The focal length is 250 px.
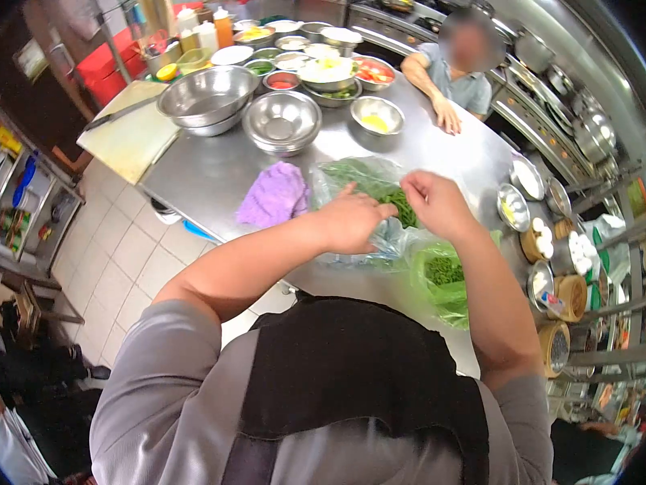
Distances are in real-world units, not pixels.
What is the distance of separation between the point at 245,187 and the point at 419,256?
47.6 cm

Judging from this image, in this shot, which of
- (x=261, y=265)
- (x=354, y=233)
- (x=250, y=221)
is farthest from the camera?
(x=250, y=221)

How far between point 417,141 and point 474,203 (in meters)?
0.25

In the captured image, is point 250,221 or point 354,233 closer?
point 354,233

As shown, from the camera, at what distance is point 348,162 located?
50.5 centimetres

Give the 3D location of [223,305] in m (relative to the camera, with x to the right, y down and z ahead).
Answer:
(-0.116, 0.074, 0.268)

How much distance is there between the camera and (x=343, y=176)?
49.6cm

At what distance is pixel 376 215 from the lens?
373mm

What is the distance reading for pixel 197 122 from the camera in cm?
47.5

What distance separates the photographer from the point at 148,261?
3.991 ft

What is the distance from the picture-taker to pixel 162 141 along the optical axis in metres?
0.53

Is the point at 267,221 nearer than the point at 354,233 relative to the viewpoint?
No

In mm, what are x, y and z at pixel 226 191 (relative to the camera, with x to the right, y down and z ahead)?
(-267, -142, 641)

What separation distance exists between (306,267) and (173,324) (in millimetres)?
388

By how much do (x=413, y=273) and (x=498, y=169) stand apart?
1.892 feet

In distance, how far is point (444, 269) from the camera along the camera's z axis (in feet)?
1.69

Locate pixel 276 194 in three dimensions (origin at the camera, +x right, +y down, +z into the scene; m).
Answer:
(-0.098, -0.102, 0.510)

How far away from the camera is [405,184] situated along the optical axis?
37.2 cm

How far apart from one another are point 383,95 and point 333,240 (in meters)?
0.60

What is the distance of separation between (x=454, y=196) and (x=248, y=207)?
398 mm

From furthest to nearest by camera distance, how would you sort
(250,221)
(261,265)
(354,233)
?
(250,221)
(354,233)
(261,265)

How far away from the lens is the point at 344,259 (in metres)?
0.43
